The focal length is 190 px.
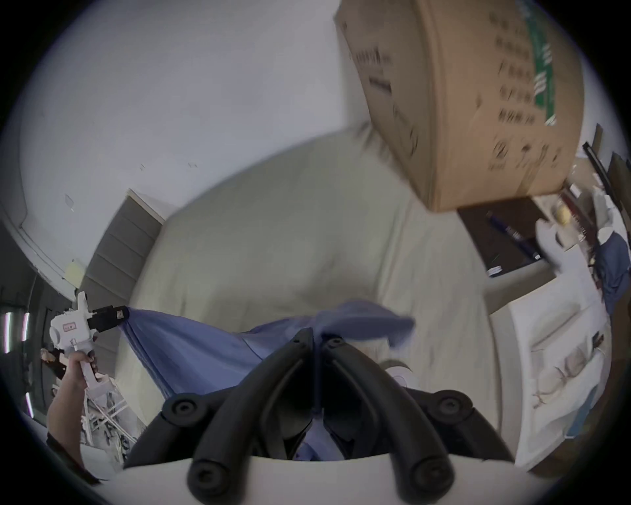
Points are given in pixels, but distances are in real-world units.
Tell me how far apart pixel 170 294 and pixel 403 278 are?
72.3 cm

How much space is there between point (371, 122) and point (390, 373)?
875mm

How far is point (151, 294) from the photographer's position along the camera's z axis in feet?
1.988

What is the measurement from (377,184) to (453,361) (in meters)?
0.416

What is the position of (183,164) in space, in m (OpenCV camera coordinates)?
(-0.739, -0.495, 0.801)

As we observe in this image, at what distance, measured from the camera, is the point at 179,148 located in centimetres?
72.2

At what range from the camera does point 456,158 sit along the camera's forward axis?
229 mm

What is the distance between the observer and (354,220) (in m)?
0.403

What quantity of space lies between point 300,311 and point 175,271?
0.580m

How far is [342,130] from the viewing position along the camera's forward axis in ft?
2.311

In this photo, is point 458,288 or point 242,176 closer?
point 458,288

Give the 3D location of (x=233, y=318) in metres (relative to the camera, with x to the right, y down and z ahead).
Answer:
(-0.183, 0.146, 0.378)

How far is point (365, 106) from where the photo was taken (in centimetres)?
62.4

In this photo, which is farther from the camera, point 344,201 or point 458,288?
point 344,201

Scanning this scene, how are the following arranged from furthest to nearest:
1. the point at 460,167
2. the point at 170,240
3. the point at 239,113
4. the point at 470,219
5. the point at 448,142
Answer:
the point at 170,240, the point at 239,113, the point at 470,219, the point at 460,167, the point at 448,142

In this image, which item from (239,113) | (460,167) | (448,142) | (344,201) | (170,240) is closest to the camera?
(448,142)

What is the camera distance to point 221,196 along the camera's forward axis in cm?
77.9

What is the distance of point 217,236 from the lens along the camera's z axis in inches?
23.16

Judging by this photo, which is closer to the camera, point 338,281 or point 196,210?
point 338,281

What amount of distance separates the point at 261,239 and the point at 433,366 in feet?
1.532

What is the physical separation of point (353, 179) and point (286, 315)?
1.259ft

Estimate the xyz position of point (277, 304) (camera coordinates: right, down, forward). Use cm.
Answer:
(-7.6, 10.2, 35.8)

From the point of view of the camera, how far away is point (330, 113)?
2.181 ft
